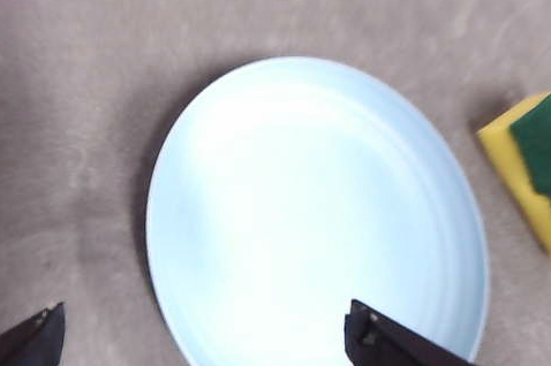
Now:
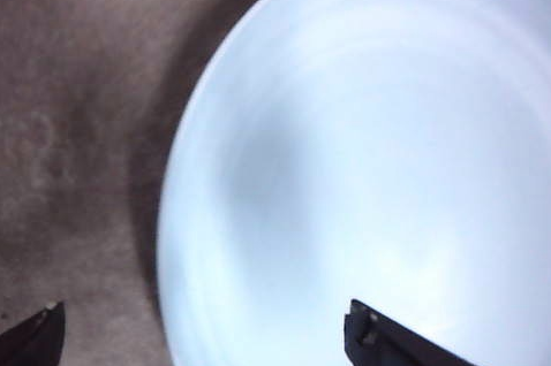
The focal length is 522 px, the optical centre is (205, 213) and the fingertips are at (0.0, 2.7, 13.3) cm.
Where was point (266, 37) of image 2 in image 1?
[206, 116]
